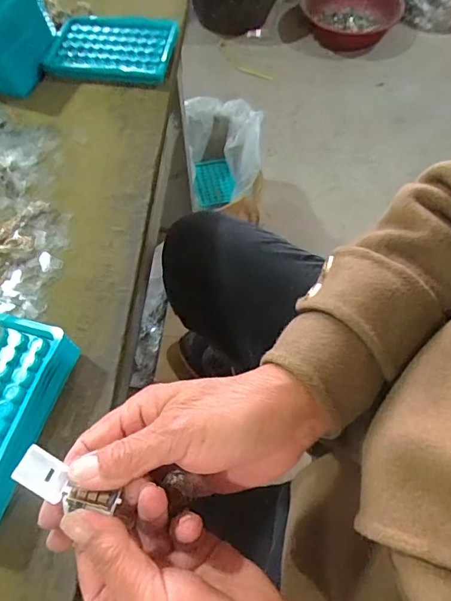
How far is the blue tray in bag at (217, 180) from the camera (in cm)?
108.9
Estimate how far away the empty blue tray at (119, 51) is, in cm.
50.3
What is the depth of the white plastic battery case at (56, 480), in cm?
22.9
